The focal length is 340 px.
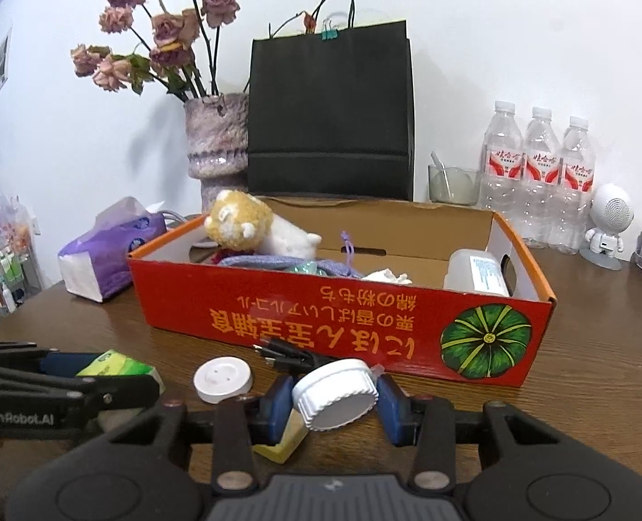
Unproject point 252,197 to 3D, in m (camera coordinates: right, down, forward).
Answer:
(-0.073, -0.067, 0.348)

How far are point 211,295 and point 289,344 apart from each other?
0.226 ft

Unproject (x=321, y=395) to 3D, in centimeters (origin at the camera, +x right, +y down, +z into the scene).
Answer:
(0.0, 6.8, 16.0)

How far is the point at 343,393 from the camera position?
0.520ft

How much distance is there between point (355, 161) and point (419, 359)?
1.071 feet

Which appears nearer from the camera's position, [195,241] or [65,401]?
[65,401]

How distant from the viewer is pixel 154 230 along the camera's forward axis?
0.40 metres

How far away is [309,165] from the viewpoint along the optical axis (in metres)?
0.49

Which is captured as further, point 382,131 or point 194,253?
point 382,131

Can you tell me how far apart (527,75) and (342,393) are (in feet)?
1.80

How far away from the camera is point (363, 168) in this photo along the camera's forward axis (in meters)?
0.46

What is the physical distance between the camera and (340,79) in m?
0.43

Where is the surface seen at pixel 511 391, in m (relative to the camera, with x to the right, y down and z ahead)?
(0.130, 0.086, 0.190)

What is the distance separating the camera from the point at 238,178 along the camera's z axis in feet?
1.88

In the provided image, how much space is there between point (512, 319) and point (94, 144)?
3.593ft

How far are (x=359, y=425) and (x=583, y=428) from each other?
0.15 meters

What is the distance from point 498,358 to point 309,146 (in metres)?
0.39

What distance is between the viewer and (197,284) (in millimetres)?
237

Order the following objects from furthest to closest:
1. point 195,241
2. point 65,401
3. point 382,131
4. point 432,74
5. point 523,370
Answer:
1. point 432,74
2. point 382,131
3. point 195,241
4. point 523,370
5. point 65,401

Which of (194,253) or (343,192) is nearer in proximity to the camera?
(194,253)

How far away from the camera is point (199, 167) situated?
0.54 metres

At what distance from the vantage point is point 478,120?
18.47 inches

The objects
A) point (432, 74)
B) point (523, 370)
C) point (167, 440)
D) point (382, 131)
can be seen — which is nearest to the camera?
point (167, 440)
